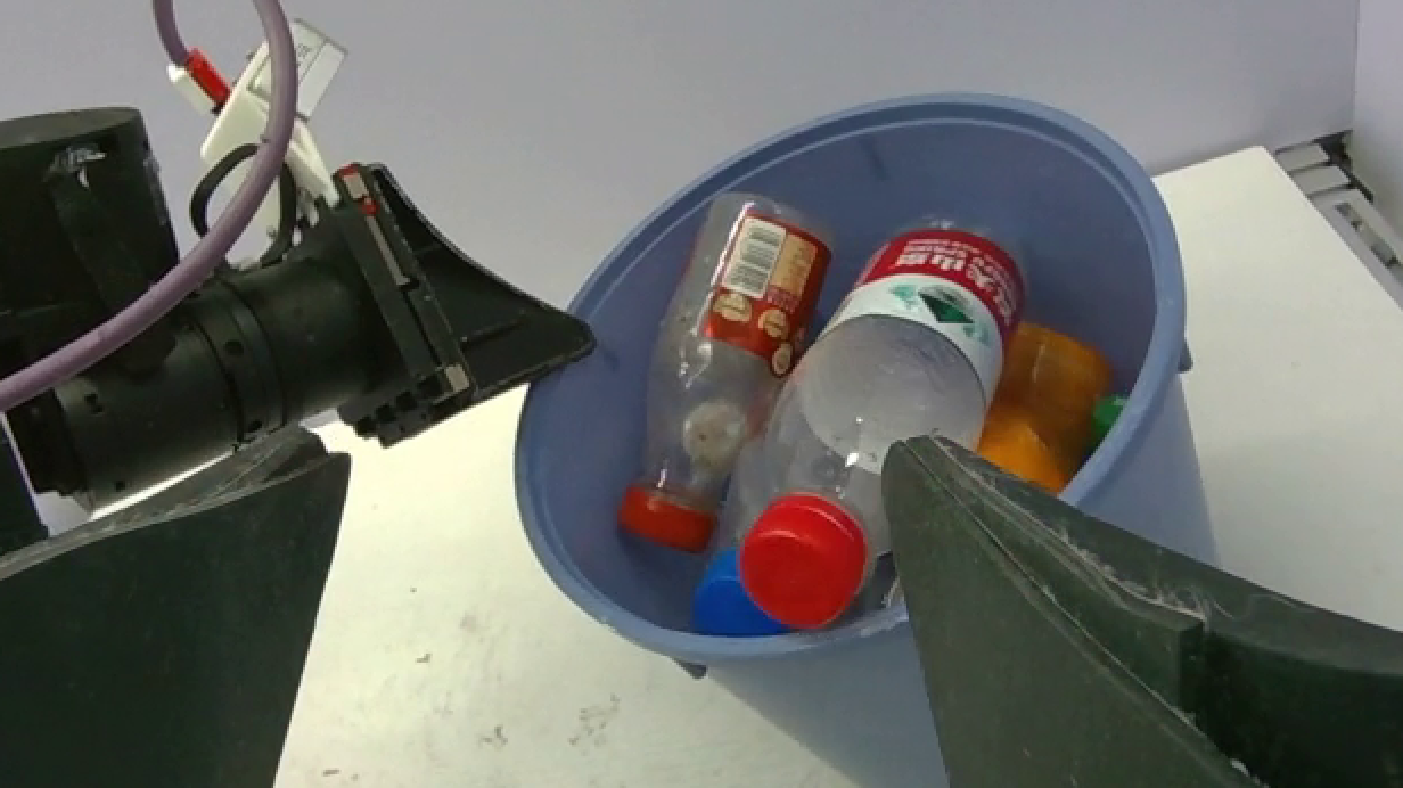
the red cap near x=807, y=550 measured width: 3 cm.
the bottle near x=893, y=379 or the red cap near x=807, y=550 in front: The red cap.
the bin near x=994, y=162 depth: 39 cm.
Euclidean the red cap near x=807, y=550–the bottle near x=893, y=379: 8 cm.
